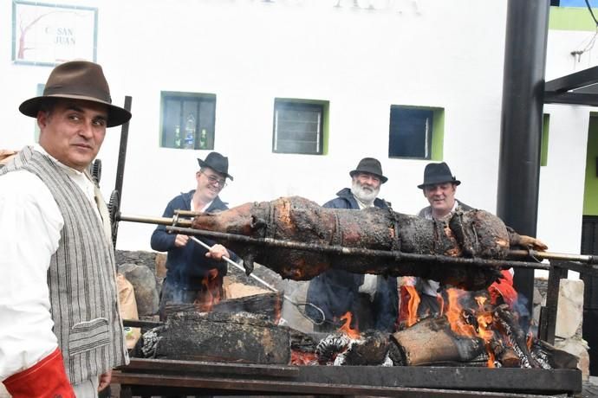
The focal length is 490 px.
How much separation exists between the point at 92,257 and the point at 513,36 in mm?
5571

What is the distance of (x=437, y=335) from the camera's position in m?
3.61

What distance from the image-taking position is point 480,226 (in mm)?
3443

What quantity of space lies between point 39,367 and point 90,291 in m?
0.40

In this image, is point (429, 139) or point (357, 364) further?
point (429, 139)

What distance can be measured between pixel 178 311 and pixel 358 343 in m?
1.42

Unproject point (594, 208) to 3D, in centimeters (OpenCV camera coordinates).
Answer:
(457, 14, 763)

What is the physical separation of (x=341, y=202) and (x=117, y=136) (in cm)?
295

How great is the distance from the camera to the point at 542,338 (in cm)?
398

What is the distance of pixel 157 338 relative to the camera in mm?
3311

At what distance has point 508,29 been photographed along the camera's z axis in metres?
6.00

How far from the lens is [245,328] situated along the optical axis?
3.19 meters

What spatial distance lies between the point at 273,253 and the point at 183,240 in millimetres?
1634

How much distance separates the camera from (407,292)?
470 centimetres

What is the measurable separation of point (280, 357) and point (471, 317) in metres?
1.70

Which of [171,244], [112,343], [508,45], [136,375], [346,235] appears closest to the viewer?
[112,343]

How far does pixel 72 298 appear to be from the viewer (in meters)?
2.00

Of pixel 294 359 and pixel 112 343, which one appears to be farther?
pixel 294 359

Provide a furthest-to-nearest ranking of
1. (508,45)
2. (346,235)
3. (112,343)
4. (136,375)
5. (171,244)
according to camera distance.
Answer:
(508,45)
(171,244)
(346,235)
(136,375)
(112,343)

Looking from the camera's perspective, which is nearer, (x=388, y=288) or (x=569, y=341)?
(x=388, y=288)

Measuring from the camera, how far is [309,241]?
128 inches

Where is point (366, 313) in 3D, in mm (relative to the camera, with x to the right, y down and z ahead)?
(682, 1166, 5012)

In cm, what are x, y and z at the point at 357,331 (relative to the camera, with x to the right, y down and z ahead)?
(50, 114, 421)
